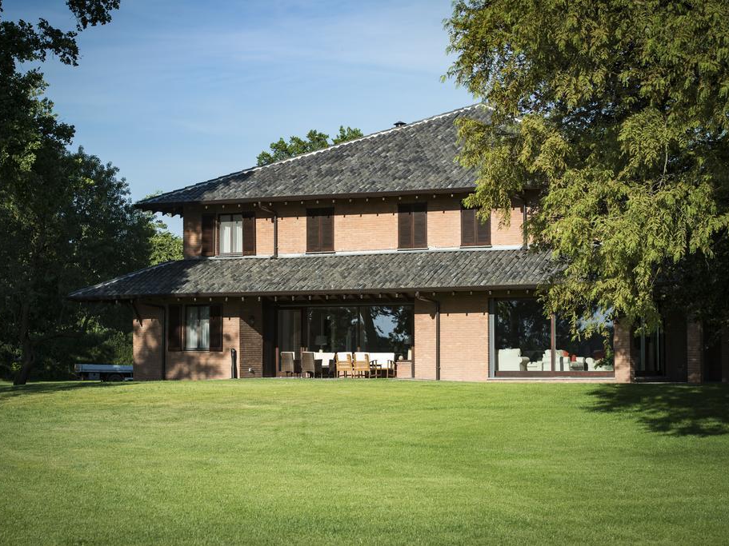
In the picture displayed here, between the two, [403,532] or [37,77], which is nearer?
[403,532]

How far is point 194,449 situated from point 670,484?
745 centimetres

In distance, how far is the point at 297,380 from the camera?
95.0 ft

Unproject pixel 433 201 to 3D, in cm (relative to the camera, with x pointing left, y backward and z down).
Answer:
(-230, -3235, -240)

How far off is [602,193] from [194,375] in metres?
21.3

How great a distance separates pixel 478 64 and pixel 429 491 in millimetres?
8705

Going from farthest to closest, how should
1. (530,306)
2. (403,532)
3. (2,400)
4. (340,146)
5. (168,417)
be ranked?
(340,146) > (530,306) > (2,400) > (168,417) > (403,532)

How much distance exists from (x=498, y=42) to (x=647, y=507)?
8.95 m

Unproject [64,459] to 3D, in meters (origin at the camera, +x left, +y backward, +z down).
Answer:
(4.59, -14.73, 2.85)

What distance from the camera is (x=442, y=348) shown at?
31.2 metres

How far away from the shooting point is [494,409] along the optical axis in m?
21.4

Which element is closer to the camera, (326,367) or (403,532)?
(403,532)

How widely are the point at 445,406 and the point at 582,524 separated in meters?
11.6

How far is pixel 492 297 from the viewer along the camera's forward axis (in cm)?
3055

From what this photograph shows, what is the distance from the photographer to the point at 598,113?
17.6 metres

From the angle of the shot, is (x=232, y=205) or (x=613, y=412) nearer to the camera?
(x=613, y=412)

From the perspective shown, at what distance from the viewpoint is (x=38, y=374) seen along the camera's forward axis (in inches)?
2252

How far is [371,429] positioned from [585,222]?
6.12 metres

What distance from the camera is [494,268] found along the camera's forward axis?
3012 centimetres

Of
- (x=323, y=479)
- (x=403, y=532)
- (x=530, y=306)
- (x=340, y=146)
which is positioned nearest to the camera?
(x=403, y=532)

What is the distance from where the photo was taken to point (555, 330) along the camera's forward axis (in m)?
30.2

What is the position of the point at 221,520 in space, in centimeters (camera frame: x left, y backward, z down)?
(153, -1032, 264)

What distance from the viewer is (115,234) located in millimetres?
56420
